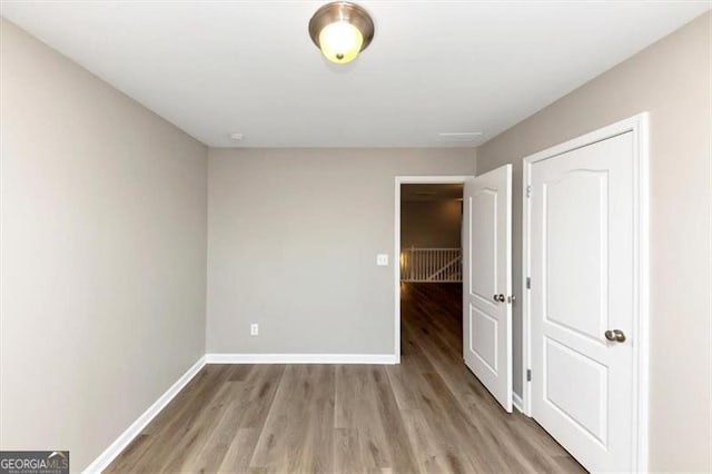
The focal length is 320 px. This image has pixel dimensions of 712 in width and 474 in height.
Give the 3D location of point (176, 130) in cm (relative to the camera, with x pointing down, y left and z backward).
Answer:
(-95, 160, -282)

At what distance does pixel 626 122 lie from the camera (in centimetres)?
167

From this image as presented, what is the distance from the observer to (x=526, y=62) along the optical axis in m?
1.72

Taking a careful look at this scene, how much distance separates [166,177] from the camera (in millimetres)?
2678

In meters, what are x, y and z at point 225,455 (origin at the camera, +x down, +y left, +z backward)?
(1.41, 0.84, -2.04)

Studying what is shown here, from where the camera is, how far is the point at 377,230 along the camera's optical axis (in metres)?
3.55

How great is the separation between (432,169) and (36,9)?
10.2 ft

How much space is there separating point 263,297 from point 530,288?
2634 mm

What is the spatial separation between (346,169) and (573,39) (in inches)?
92.1

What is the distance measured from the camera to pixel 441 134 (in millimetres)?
2996

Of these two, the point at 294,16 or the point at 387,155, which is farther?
the point at 387,155

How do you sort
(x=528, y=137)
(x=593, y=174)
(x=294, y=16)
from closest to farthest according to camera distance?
(x=294, y=16)
(x=593, y=174)
(x=528, y=137)

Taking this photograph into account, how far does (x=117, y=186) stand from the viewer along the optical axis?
2.09 m

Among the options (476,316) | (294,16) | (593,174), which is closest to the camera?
(294,16)

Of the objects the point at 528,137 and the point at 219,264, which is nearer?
the point at 528,137

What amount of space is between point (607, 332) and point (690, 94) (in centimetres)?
122

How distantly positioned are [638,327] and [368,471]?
169cm

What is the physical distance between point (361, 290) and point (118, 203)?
2.34 m

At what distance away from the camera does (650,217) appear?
1.58 m

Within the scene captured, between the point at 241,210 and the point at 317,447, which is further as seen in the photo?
the point at 241,210

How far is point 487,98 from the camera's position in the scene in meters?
2.19

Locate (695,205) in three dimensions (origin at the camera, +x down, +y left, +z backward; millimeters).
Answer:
(-138, -1477, -1375)

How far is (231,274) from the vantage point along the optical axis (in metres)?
3.52
